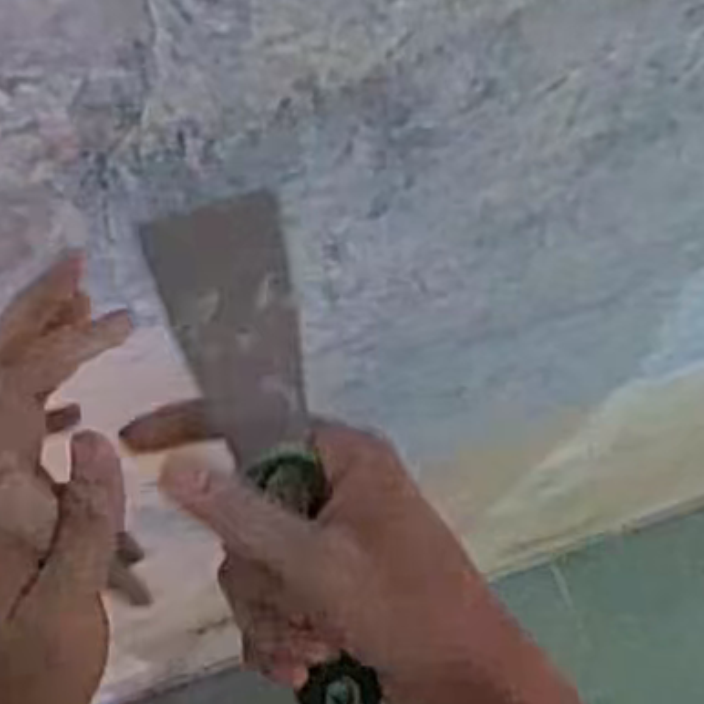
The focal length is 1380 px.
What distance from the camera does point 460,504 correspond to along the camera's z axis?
4.947ft

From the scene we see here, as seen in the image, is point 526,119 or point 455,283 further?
point 455,283

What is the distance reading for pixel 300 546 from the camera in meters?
0.461

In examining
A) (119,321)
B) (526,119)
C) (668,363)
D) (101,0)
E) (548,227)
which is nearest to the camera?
(101,0)

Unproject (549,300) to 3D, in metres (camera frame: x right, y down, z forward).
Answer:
(0.125, -0.033, 0.892)

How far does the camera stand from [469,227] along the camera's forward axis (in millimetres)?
721

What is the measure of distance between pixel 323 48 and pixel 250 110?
4.0cm

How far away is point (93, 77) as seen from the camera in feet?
1.527

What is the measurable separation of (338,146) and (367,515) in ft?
0.573

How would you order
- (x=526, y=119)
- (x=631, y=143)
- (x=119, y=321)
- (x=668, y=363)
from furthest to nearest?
(x=668, y=363) > (x=631, y=143) > (x=526, y=119) > (x=119, y=321)

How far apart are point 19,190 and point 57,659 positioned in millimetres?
179

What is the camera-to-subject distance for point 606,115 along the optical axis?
64.5 cm

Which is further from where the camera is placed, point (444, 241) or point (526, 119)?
point (444, 241)

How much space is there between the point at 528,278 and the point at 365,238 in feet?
0.579

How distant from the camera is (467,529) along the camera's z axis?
5.067 ft

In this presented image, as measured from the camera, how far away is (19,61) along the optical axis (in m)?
0.444

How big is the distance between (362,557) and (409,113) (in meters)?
0.197

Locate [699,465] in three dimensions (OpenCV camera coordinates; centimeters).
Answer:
(48.1, 16.0, 195.2)

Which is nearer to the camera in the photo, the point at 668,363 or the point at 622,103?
the point at 622,103

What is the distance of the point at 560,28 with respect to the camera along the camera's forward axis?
554mm

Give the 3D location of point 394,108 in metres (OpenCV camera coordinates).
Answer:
(0.017, -0.098, 0.565)

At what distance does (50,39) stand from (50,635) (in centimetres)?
19.3

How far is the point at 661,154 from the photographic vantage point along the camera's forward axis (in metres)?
0.716
